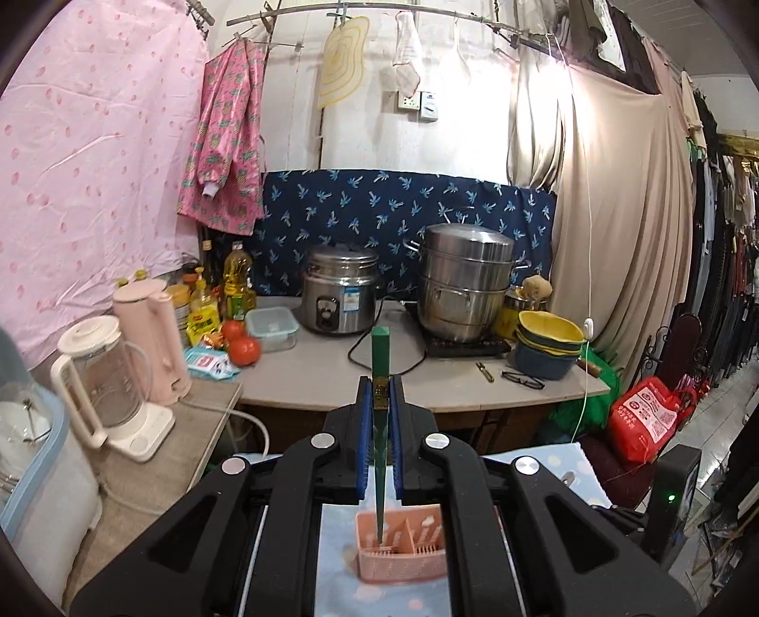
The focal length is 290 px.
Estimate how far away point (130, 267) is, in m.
0.60
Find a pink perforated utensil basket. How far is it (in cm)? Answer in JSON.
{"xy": [412, 556], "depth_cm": 22.6}
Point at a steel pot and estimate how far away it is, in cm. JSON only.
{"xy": [454, 313], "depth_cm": 80.5}
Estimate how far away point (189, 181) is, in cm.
71.3
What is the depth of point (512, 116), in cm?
99.9
